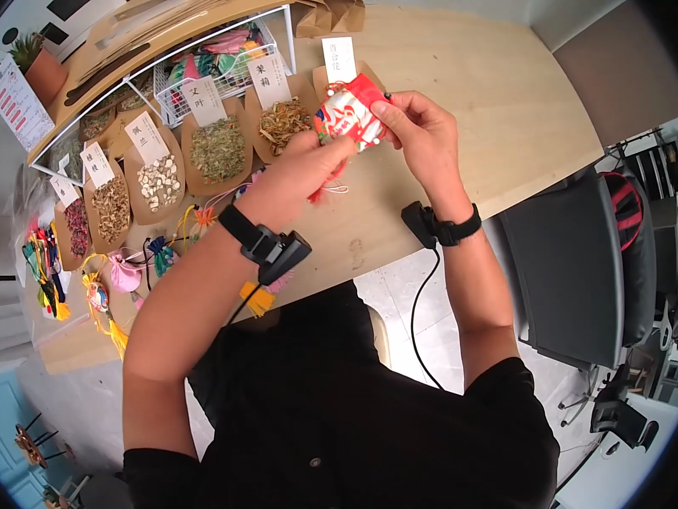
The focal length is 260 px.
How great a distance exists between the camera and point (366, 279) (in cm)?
113.8

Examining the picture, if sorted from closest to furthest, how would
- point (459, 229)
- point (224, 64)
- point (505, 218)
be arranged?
point (459, 229) → point (224, 64) → point (505, 218)

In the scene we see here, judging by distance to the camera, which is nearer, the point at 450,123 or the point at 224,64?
the point at 450,123

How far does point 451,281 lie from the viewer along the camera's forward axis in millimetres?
350

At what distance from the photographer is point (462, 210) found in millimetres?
280

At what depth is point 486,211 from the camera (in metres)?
0.444

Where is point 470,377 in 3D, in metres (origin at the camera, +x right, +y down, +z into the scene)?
(0.190, 0.175, 0.309)

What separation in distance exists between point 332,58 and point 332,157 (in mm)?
277

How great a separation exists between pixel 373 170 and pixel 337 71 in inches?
7.88

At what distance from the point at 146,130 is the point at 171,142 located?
0.198ft

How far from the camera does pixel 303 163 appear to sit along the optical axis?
0.244 meters

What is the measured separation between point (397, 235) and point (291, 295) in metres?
0.194

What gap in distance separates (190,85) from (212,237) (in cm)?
27.8

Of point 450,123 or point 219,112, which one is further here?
point 219,112

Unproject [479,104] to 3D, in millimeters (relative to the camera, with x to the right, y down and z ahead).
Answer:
(328, -336, 458)

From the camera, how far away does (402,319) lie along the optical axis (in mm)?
1144

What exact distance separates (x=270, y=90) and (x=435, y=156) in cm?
30.3

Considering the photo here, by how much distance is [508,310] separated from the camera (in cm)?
31.3

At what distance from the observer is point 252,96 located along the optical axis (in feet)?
1.189

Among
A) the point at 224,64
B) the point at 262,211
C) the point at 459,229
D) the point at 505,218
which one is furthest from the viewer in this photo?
the point at 505,218

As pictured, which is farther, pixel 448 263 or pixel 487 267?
pixel 448 263

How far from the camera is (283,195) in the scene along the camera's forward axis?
24.1 centimetres

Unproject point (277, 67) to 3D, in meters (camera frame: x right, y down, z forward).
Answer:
(-0.096, -0.304, 0.336)
